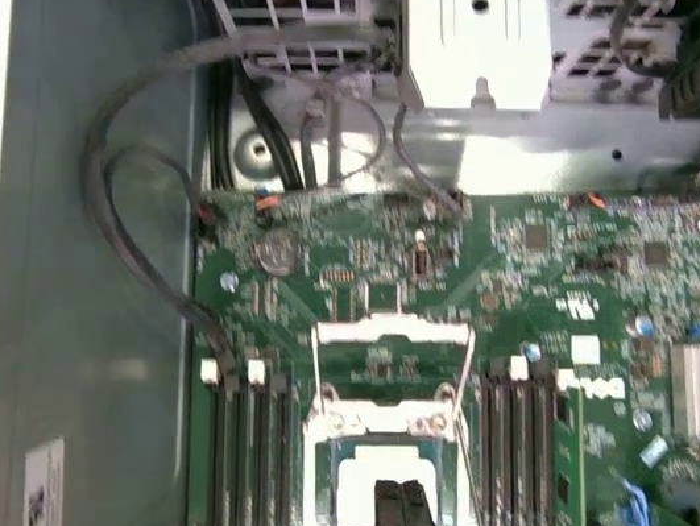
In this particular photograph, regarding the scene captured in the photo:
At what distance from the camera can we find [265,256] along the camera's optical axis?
0.24 metres

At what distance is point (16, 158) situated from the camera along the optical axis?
0.12 metres

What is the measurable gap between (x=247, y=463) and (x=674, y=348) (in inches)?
8.06

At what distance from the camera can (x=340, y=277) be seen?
0.25 m

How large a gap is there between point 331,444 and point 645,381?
15.0 cm

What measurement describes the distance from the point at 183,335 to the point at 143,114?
0.10 m

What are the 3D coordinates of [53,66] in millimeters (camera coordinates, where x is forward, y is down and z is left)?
(141, -52, 78)

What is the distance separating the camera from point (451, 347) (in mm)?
242

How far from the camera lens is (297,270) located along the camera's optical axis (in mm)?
247

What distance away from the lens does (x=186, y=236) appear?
0.795 ft

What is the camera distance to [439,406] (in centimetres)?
23.5

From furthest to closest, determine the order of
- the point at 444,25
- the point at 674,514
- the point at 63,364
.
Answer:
1. the point at 674,514
2. the point at 444,25
3. the point at 63,364

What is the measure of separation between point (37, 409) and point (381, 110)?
20.4 cm

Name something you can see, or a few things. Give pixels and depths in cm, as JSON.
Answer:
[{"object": "cpu cover", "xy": [394, 327], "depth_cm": 24.2}]

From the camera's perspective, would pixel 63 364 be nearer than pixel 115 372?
Yes

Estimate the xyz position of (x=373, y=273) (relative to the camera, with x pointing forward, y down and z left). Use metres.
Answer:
(0.247, 0.005, -0.011)

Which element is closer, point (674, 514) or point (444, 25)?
point (444, 25)

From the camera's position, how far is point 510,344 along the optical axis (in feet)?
0.79
